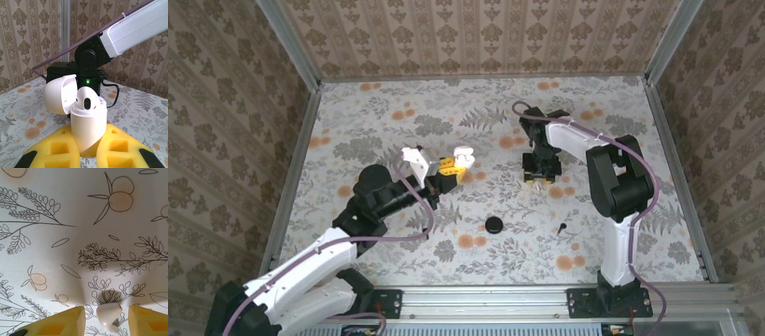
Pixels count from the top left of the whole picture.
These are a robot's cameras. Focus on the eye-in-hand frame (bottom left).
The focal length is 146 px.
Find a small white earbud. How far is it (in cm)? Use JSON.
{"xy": [108, 315], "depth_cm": 9.5}
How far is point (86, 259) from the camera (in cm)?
8.1
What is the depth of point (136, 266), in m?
0.083
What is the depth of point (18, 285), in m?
0.091
